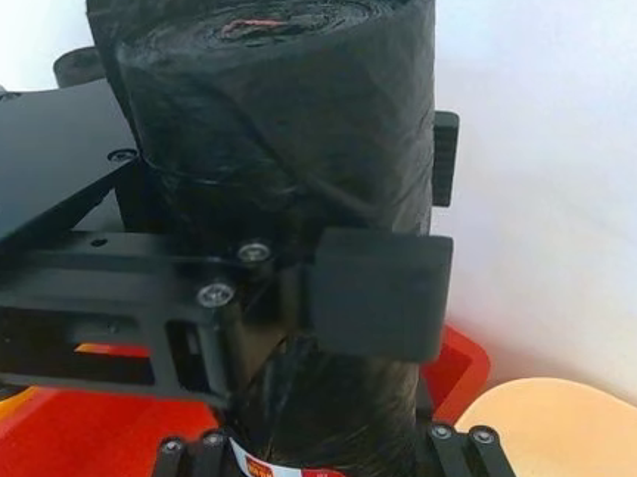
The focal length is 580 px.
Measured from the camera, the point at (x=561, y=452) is 30.3 centimeters away.
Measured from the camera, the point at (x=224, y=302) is 7.6 centimeters away.
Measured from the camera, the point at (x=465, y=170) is 28.3 centimeters away.
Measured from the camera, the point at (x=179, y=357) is 8.2 centimeters away.
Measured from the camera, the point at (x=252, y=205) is 8.6 centimeters away.
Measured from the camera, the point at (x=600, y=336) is 27.9 centimeters away.
